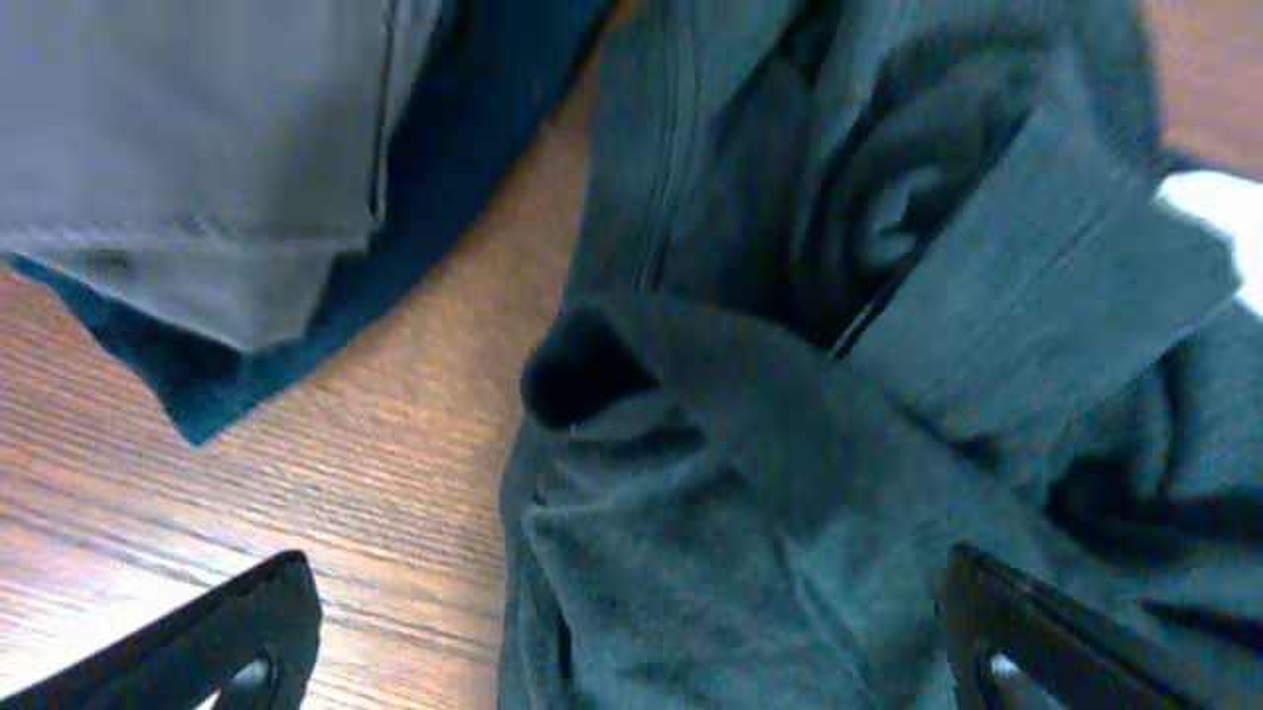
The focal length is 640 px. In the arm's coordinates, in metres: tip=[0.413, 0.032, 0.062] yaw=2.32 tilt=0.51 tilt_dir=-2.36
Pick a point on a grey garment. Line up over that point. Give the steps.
Grey garment: pixel (204, 115)
Going straight down, the gripper lands at: (632, 523)
Gap right in the image ≈ -0.059 m
Gap up in the image ≈ 0.066 m
Image right, in the arm's axes = (cos(yaw), sin(yaw)) = (cos(2.32), sin(2.32)) = (-0.681, 0.732)
Image up, in the arm's axes = (-sin(yaw), cos(yaw)) = (-0.732, -0.681)
Move = gap right × image right + gap up × image up = -0.059 × (-0.681, 0.732) + 0.066 × (-0.732, -0.681) = (-0.008, -0.088) m
Target = tip + move = (0.413, 0.032) + (-0.008, -0.088) = (0.405, -0.056) m
Length of the move = √((-0.008)² + (-0.088)²) = 0.088 m
Lined up before the move (within 0.02 m)? 0.088 ≥ 0.02, so no
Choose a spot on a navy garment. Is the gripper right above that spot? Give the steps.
Navy garment: pixel (498, 75)
Going straight down, the gripper lands at: (632, 523)
Gap right in the image ≈ -0.034 m
Gap up in the image ≈ 0.104 m
Image right, in the arm's axes = (cos(yaw), sin(yaw)) = (cos(2.32), sin(2.32)) = (-0.681, 0.732)
Image up, in the arm's axes = (-sin(yaw), cos(yaw)) = (-0.732, -0.681)
Move = gap right × image right + gap up × image up = -0.034 × (-0.681, 0.732) + 0.104 × (-0.732, -0.681) = (-0.053, -0.096) m
Target = tip + move = (0.413, 0.032) + (-0.053, -0.096) = (0.360, -0.064) m
Length of the move = √((-0.053)² + (-0.096)²) = 0.110 m
Lined up (within 0.02 m)? 0.110 ≥ 0.02, so no
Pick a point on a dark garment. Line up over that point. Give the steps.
Dark garment: pixel (900, 352)
Going straight down, the gripper lands at: (632, 523)
Gap right in the image ≈ 0.053 m
Gap up in the image ≈ 0.037 m
Image right, in the arm's axes = (cos(yaw), sin(yaw)) = (cos(2.32), sin(2.32)) = (-0.681, 0.732)
Image up, in the arm's axes = (-sin(yaw), cos(yaw)) = (-0.732, -0.681)
Move = gap right × image right + gap up × image up = 0.053 × (-0.681, 0.732) + 0.037 × (-0.732, -0.681) = (-0.063, 0.014) m
Target = tip + move = (0.413, 0.032) + (-0.063, 0.014) = (0.350, 0.046) m
Length of the move = √((-0.063)² + 0.014²) = 0.065 m
Lined up before the move (within 0.02 m)? 0.065 ≥ 0.02, so no
